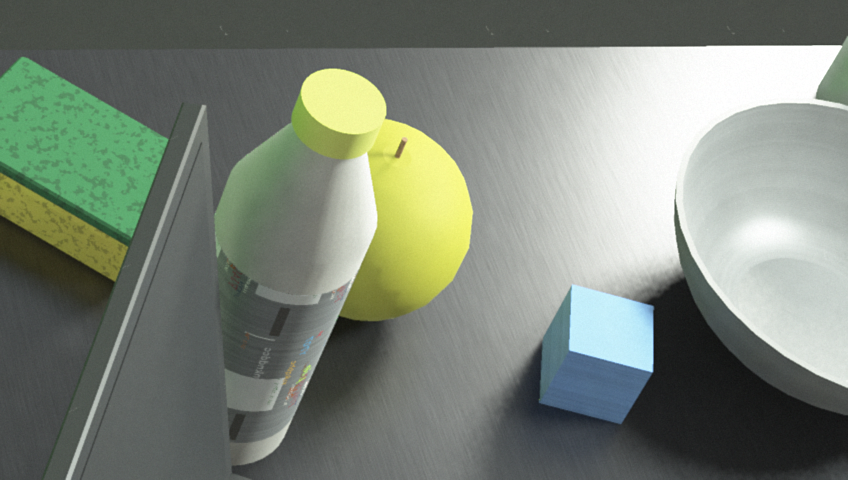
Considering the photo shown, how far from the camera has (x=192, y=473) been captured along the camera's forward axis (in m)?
0.84

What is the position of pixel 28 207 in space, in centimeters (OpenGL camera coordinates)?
(-15.8, 1.3, -96.5)

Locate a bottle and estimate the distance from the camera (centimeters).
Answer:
(292, 252), 84.1 centimeters

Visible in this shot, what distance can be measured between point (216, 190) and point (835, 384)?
10.62 inches

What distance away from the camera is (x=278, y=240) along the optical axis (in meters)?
0.84

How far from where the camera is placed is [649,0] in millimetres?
2640

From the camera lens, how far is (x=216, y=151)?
1037 millimetres

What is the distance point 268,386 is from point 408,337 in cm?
11.9

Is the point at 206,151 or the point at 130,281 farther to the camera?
the point at 206,151

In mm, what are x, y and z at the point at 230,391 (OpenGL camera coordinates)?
(-72, -56, -897)

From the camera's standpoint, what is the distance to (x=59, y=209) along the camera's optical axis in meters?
0.96

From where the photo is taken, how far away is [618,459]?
0.99 metres

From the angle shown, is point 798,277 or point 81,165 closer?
point 81,165

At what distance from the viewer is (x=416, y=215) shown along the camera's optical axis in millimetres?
949

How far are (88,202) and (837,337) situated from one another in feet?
1.12

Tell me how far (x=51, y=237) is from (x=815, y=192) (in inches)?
14.03

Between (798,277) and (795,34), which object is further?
(795,34)

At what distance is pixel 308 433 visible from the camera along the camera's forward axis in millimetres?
953
